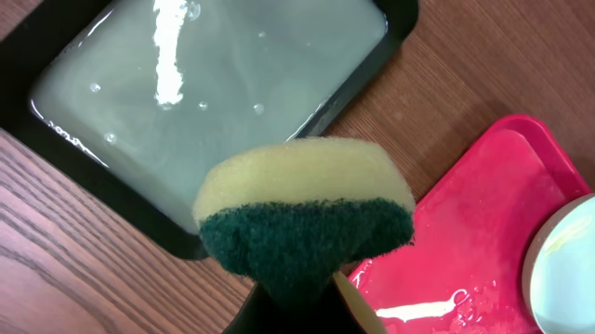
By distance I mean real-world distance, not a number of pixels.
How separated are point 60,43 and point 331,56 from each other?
20.3 cm

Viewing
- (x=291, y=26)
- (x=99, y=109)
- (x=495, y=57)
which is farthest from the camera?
(x=495, y=57)

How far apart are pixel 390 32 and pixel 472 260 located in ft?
0.789

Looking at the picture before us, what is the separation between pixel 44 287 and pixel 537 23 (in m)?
0.510

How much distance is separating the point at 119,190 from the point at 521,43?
1.295 ft

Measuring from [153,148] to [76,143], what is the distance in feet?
0.180

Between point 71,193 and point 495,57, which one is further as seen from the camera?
point 495,57

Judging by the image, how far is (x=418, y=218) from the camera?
0.292 m

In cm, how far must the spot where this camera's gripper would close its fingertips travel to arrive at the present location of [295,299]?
3.0

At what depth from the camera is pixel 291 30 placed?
25.2 centimetres

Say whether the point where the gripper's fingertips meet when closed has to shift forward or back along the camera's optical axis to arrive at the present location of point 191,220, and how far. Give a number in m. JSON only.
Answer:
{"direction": "forward", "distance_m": 0.153}

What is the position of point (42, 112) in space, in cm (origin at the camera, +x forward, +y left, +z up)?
(22.0, 18.8, 4.1)

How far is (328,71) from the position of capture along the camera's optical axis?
0.855ft

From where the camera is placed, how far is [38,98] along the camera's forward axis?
21.9 cm

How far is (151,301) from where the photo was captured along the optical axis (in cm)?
25.1

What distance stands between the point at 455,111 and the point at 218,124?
224mm

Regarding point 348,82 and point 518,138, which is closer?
point 348,82

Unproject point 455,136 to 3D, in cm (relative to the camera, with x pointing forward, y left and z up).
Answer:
(29.5, -15.5, 3.0)

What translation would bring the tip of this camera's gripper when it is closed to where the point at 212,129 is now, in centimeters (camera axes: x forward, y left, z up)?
(15.1, 6.8, 6.5)

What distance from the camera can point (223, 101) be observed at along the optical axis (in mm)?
246

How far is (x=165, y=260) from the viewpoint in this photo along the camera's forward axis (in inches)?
9.87

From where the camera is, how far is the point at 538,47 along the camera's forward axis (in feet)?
1.005

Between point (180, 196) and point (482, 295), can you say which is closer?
point (180, 196)

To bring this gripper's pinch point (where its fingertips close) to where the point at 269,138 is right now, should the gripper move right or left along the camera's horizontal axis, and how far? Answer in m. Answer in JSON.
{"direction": "left", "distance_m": 0.023}

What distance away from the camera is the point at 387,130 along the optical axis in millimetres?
280

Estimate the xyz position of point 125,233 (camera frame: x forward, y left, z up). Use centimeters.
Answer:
(24.3, 13.9, -5.3)

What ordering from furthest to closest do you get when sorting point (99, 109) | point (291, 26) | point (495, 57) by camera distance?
point (495, 57), point (291, 26), point (99, 109)
